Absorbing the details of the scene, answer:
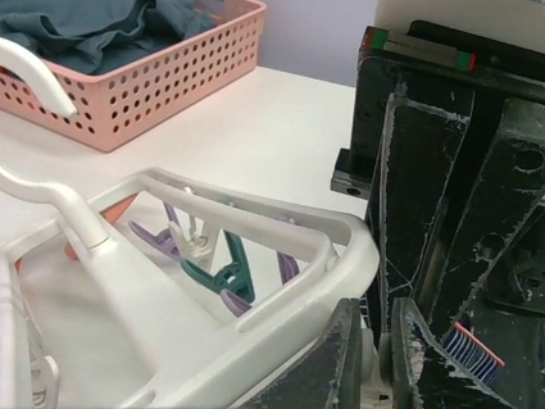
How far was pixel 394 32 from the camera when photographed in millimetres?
147

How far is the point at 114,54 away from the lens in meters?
0.63

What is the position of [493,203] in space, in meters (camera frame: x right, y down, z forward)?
(0.062, -0.001, 0.148)

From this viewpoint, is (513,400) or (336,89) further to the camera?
(336,89)

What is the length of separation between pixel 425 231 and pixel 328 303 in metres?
0.04

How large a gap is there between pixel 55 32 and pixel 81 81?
93 millimetres

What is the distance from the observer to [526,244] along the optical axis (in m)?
0.47

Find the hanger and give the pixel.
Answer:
(263, 321)

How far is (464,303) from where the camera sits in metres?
0.17

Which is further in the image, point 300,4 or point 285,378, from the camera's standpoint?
point 300,4

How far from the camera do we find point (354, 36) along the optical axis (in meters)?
0.75

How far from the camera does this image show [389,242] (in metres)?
0.17

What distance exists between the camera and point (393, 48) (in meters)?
0.14

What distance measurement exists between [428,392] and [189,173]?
1.649ft

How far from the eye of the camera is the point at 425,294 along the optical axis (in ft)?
0.56

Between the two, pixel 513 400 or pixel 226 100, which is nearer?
pixel 513 400

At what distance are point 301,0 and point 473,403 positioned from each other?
28.99 inches

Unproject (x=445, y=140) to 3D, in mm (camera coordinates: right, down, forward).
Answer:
(45, -17, 140)
